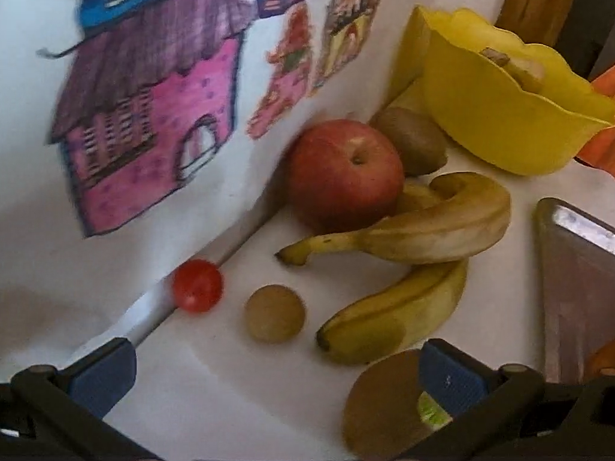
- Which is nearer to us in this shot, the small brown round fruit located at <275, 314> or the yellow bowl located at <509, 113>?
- The small brown round fruit.
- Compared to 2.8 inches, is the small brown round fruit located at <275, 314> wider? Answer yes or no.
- No.
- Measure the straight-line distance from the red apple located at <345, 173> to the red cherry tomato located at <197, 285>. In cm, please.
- About 10.3 centimeters.
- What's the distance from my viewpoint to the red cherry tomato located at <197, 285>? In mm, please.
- About 204 millimeters.
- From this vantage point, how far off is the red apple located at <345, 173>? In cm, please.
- About 24.4 centimeters.
